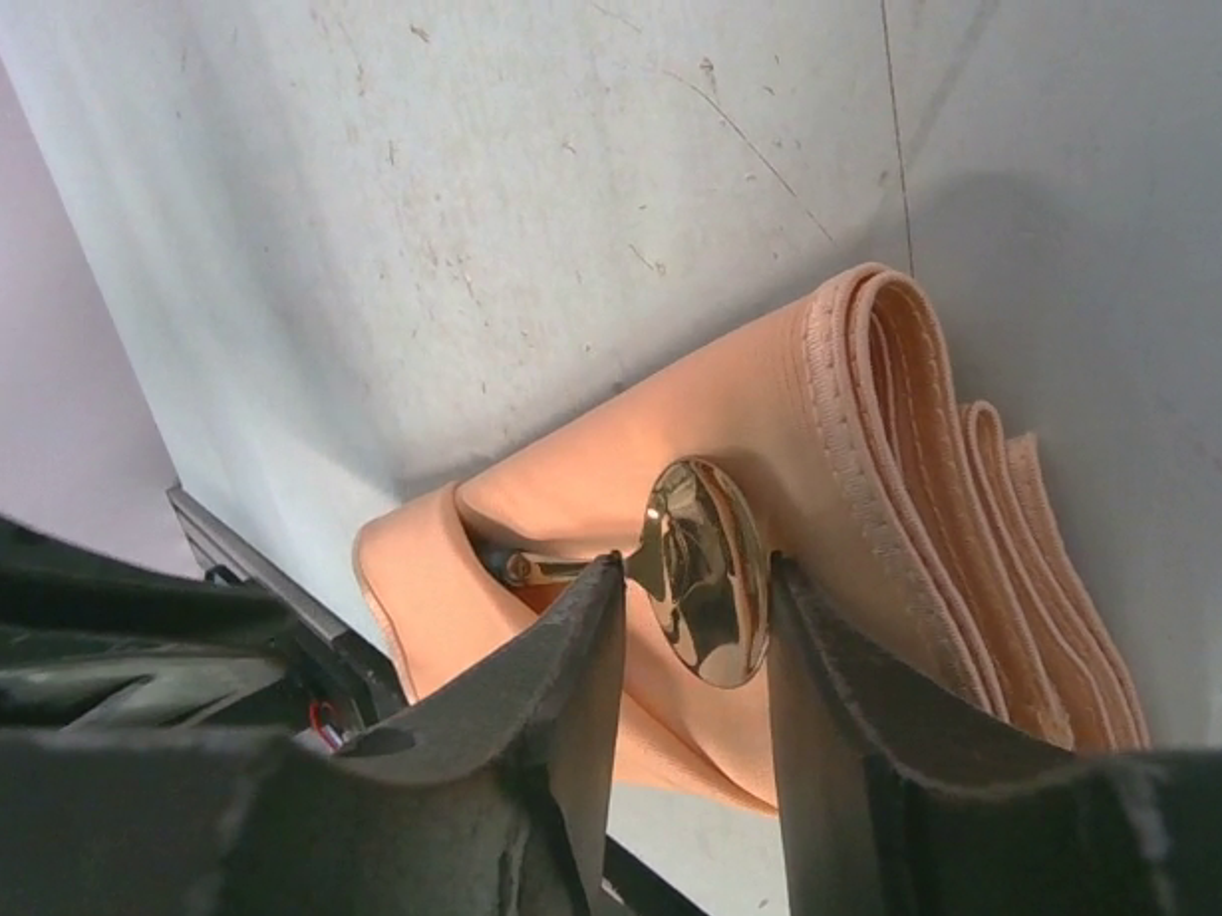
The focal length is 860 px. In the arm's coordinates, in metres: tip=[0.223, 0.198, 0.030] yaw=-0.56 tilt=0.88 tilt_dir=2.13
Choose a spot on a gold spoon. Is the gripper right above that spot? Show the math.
Gold spoon: pixel (698, 561)
Going straight down, the gripper lands at: (778, 526)
Error right in the picture ~ 0.010 m, after correcting for the viewing angle (in raw pixels, the point is left of the landing spot)
Error up in the picture ~ 0.014 m, after correcting for the viewing angle (in raw pixels, the point is below the landing spot)
Picture right, in the arm's axes = (cos(yaw), sin(yaw)) = (cos(-0.56), sin(-0.56)) = (0.847, -0.531)
Picture up, in the arm's axes = (-sin(yaw), cos(yaw)) = (0.531, 0.847)
Move = error right * picture right + error up * picture up = 0.010 * (0.847, -0.531) + 0.014 * (0.531, 0.847) = (0.016, 0.007) m
Target = tip + move = (0.223, 0.198) + (0.016, 0.007) = (0.239, 0.205) m
Length of the move = sqrt(0.016**2 + 0.007**2) = 0.017 m
Lined up (within 0.02 m)? 0.017 < 0.02, so yes
